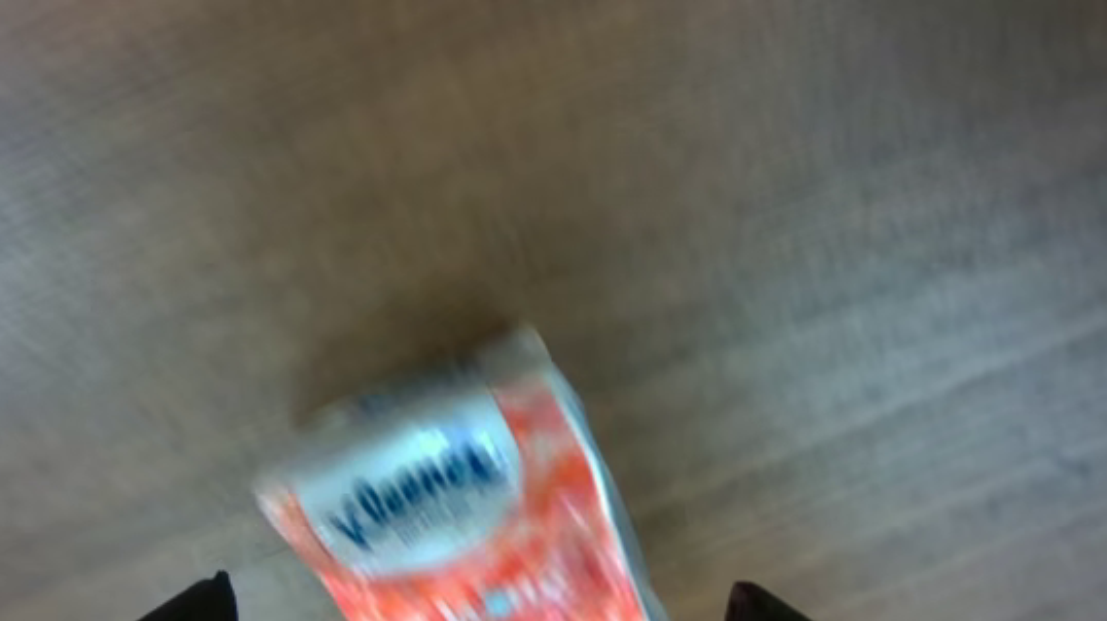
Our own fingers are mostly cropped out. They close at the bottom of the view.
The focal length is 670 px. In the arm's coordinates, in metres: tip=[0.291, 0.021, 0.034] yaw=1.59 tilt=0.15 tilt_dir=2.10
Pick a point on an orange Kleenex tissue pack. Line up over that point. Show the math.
Orange Kleenex tissue pack: at (496, 595)
Spot straight below the gripper: (465, 542)
Offset right in the image ≈ 0.006 m
Offset up in the image ≈ -0.012 m
Image right, in the arm's axes = (cos(yaw), sin(yaw)) = (cos(1.59), sin(1.59)) = (-0.019, 1.000)
Image up, in the arm's axes = (-sin(yaw), cos(yaw)) = (-1.000, -0.019)
Move = offset right × image right + offset up × image up = 0.006 × (-0.019, 1.000) + (-0.012) × (-1.000, -0.019) = (0.012, 0.006) m
New position = tip + move = (0.291, 0.021) + (0.012, 0.006) = (0.303, 0.027) m
Distance to move = √(0.012² + 0.006²) = 0.013 m
Lined up before the move (within 0.02 m)? 0.013 < 0.02, so yes
